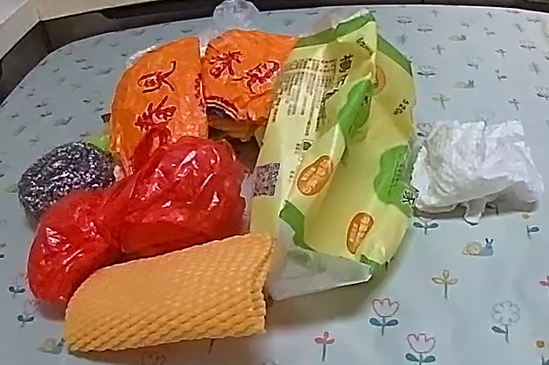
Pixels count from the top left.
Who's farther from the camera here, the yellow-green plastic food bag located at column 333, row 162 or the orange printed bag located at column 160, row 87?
The orange printed bag
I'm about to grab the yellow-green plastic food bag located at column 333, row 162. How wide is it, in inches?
About 3.6 inches
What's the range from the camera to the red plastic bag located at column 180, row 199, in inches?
About 11.9 inches
